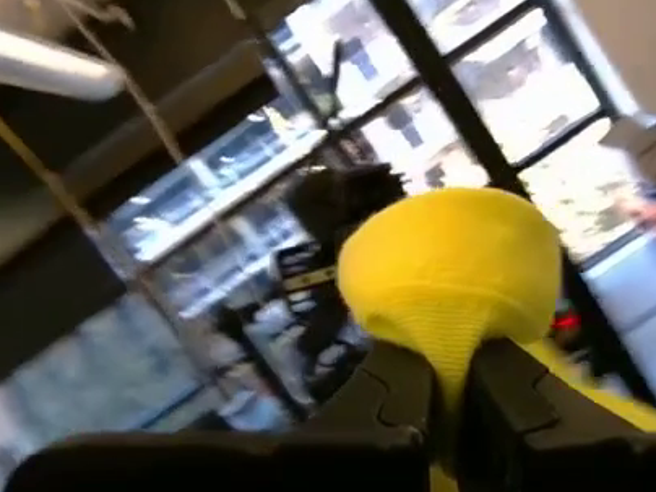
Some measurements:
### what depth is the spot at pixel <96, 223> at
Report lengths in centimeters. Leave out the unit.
342

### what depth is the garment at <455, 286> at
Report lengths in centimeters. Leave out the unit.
9

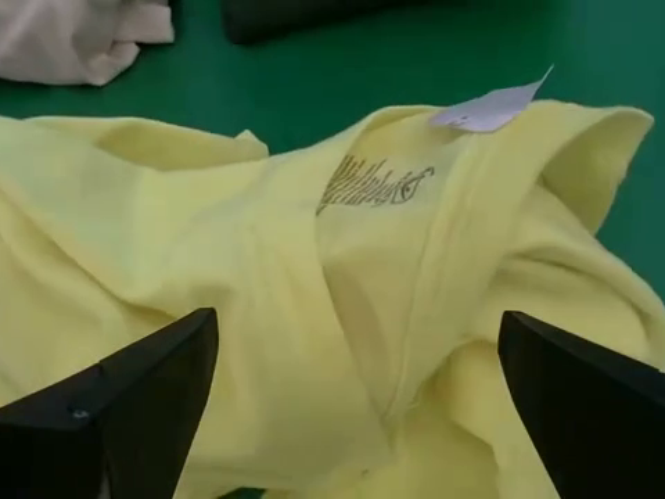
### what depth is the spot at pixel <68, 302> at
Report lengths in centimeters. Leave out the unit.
14

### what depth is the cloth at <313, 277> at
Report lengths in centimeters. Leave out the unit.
13

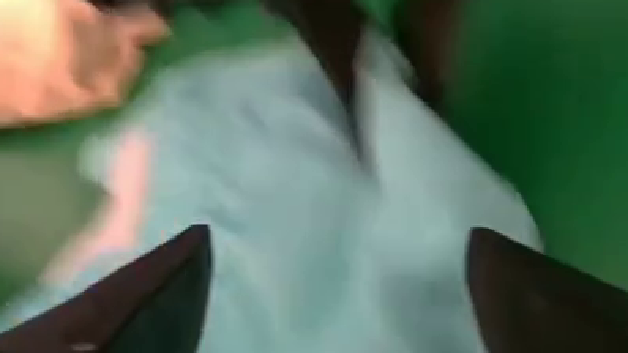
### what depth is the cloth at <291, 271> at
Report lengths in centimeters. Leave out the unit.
23

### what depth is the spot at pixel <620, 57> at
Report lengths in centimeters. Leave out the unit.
20

